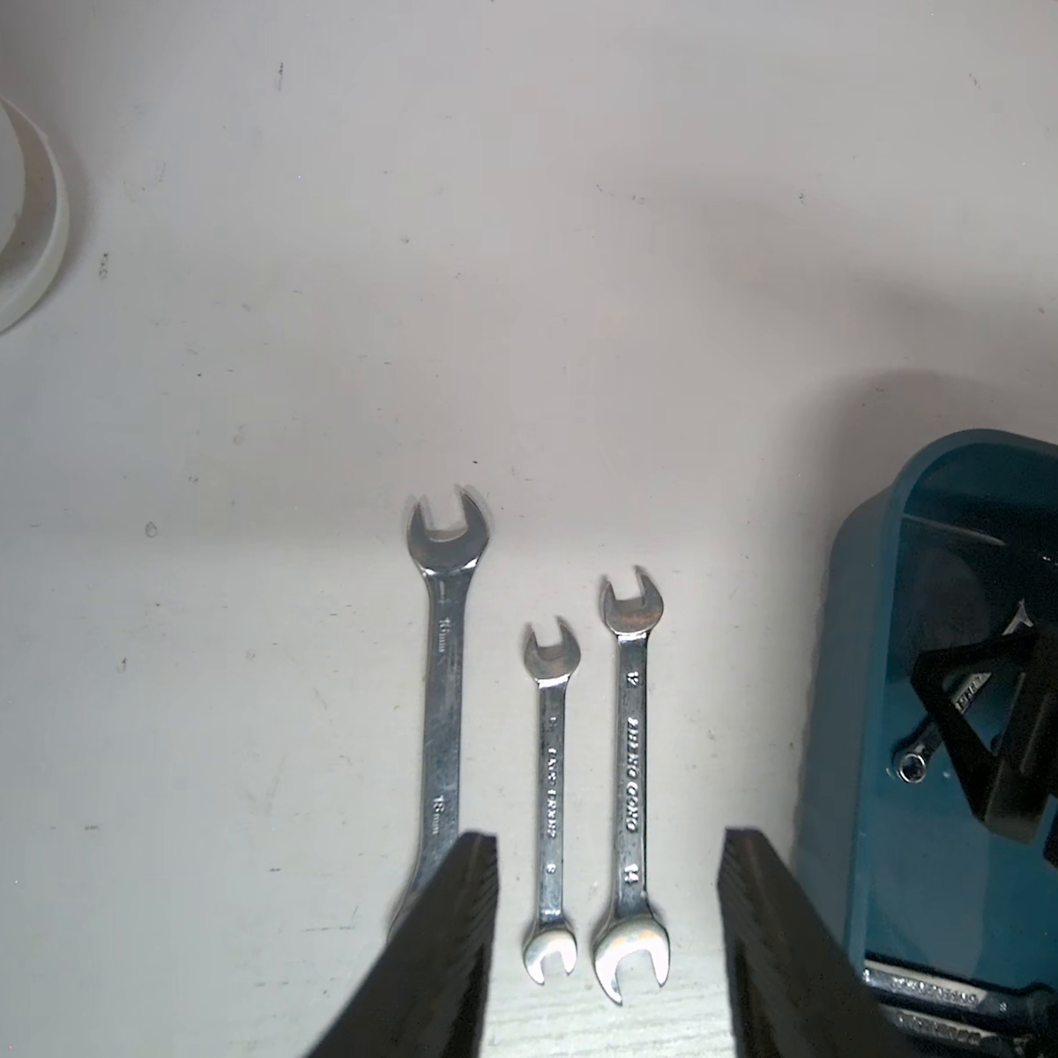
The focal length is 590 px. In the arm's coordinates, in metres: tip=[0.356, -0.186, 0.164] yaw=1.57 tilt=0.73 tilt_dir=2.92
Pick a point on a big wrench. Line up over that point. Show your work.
Big wrench: pixel (450, 553)
Going straight down, the gripper lands at: (542, 745)
Gap right in the image ≈ -0.041 m
Gap up in the image ≈ 0.073 m
Image right, in the arm's axes = (cos(yaw), sin(yaw)) = (cos(1.57), sin(1.57)) = (0.001, 1.000)
Image up, in the arm's axes = (-sin(yaw), cos(yaw)) = (-1.000, 0.001)
Move = gap right × image right + gap up × image up = -0.041 × (0.001, 1.000) + 0.073 × (-1.000, 0.001) = (-0.073, -0.041) m
New position = tip + move = (0.356, -0.186) + (-0.073, -0.041) = (0.283, -0.227) m
Length of the move = √((-0.073)² + (-0.041)²) = 0.084 m
Lined up before moving (within 0.02 m)? 0.084 ≥ 0.02, so no
